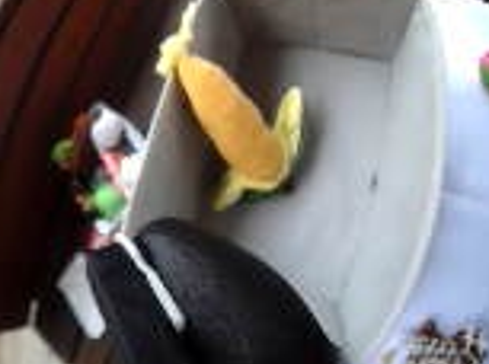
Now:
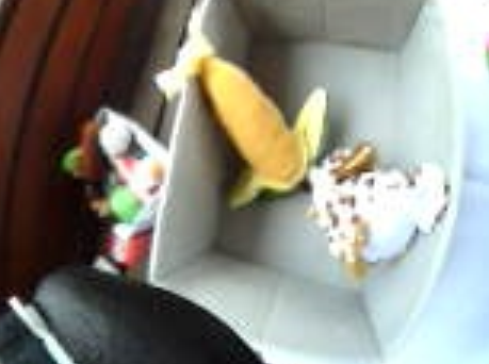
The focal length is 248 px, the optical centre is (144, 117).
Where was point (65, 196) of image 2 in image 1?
[51, 188]
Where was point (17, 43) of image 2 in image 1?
[22, 29]
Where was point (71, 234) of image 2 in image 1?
[53, 227]
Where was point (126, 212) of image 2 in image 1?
[109, 208]
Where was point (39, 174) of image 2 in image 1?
[29, 164]
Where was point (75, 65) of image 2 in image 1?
[76, 58]
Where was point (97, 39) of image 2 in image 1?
[100, 36]
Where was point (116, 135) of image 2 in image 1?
[108, 130]
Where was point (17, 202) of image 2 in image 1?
[3, 189]
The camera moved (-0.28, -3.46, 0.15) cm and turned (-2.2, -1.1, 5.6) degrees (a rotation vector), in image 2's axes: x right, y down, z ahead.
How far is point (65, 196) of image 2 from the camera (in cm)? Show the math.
Match in image 1: (51, 188)
Lens distortion: too large to triangulate
Depth by eye ~ 88.8 cm
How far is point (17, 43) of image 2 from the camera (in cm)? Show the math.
Match in image 1: (22, 29)
Lens distortion: too large to triangulate
Depth by eye ~ 72.3 cm
